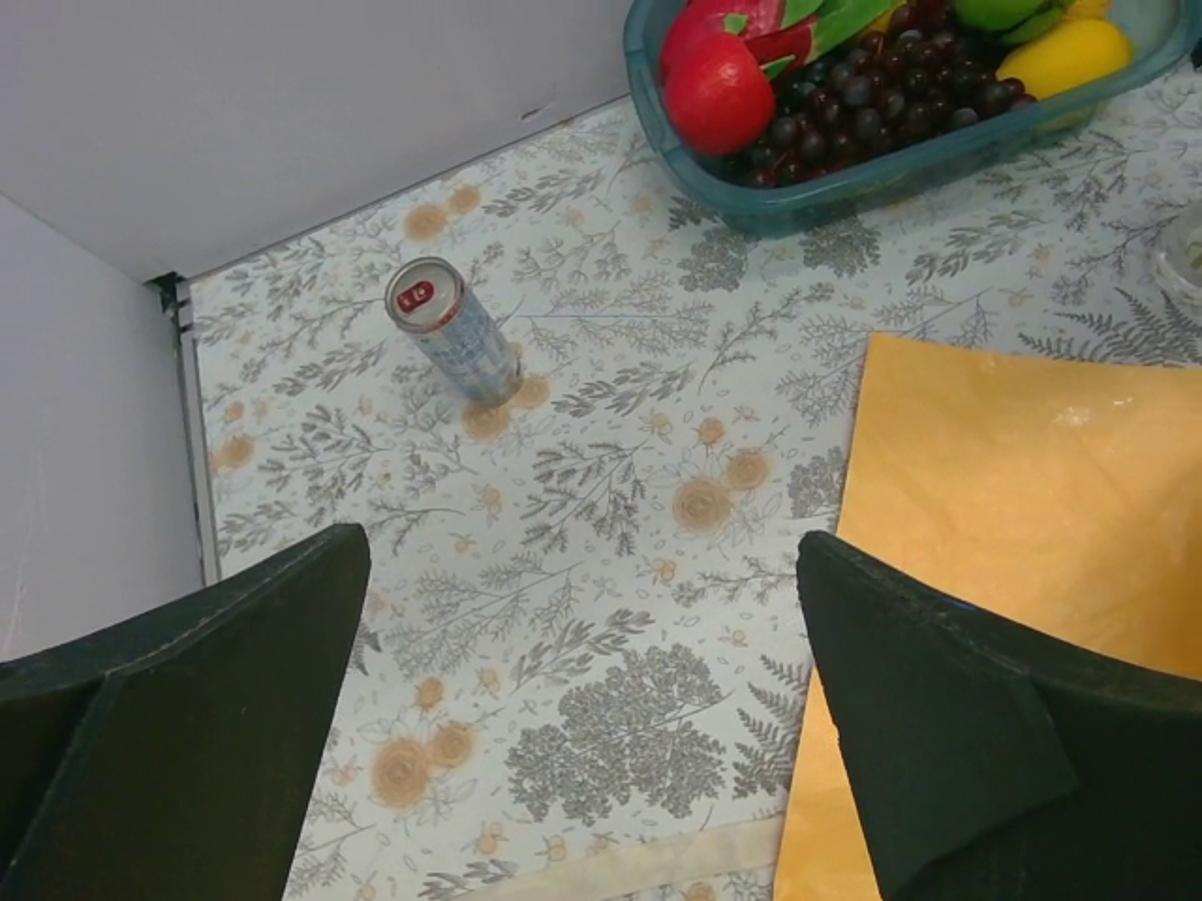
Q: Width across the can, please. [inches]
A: ~1.9 inches
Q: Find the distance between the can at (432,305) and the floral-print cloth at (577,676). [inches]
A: ~10.4 inches
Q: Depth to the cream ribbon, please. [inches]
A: ~17.7 inches
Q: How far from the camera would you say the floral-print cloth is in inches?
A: ~19.8 inches
